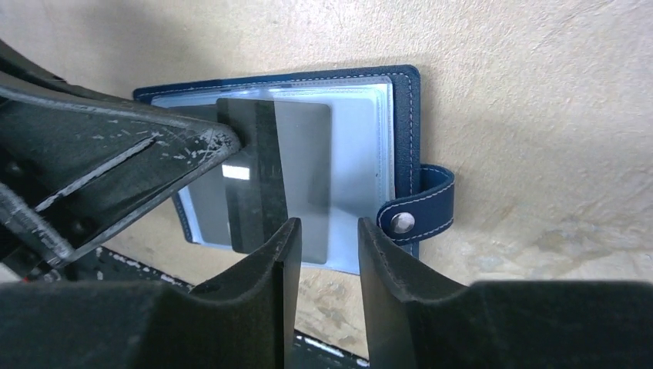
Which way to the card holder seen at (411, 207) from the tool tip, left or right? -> right
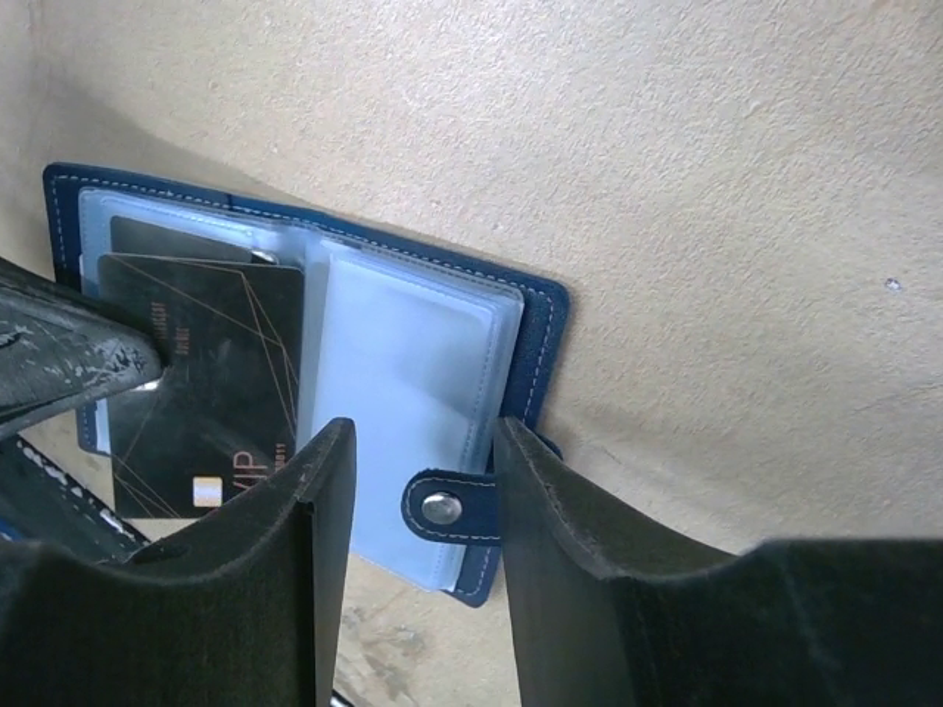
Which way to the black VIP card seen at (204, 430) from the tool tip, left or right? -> left
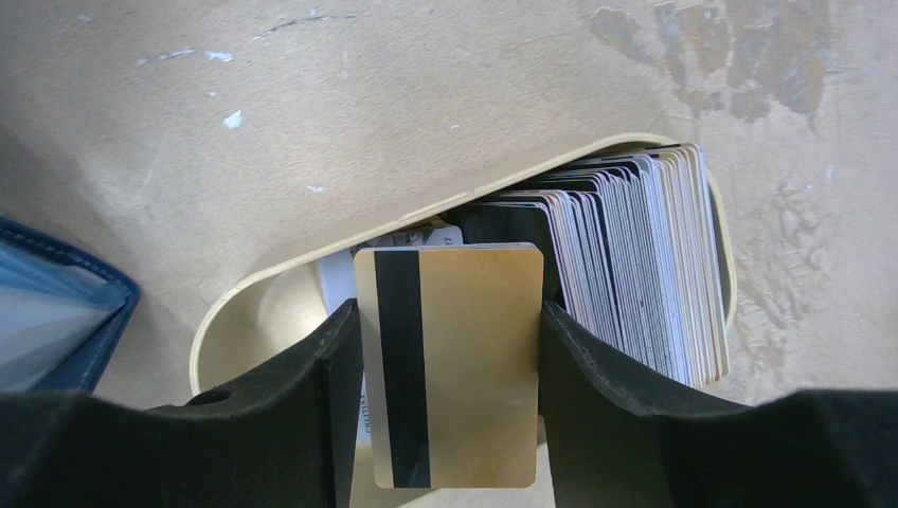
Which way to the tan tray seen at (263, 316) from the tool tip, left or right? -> left
